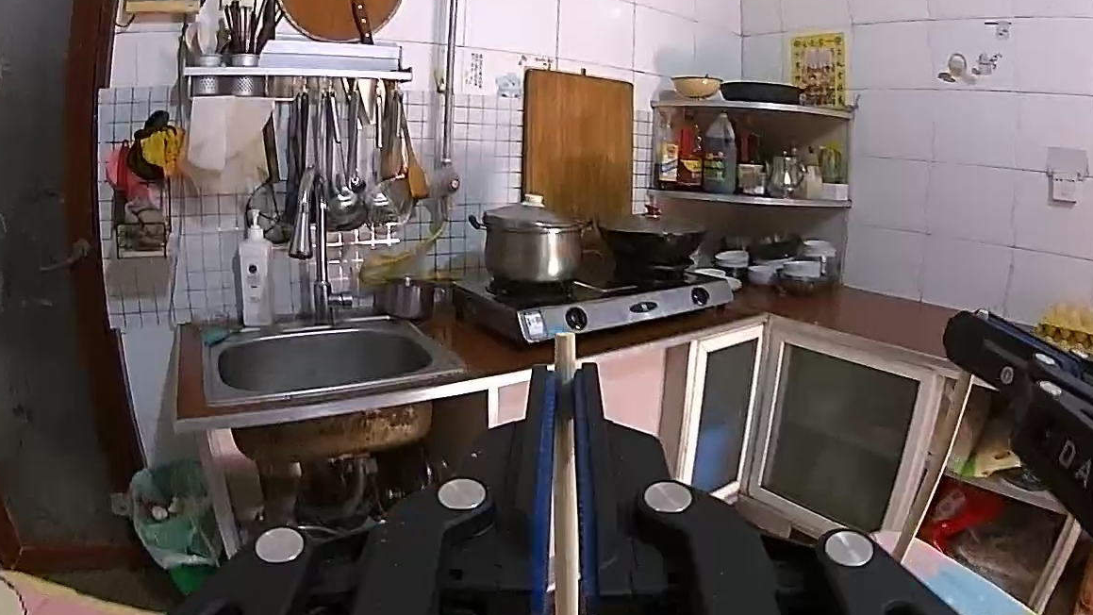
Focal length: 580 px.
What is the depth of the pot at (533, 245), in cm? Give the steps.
Real size ≈ 23.2 cm
Edge pixels: (486, 239), (581, 239)
Size in the image = 581 - 486 = 95 px
Depth = focal length × real size / size in the image = 580 × 23.2 / 95 = 141.6 cm
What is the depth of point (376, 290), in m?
1.516
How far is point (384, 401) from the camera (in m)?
0.988
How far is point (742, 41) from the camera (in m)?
2.343
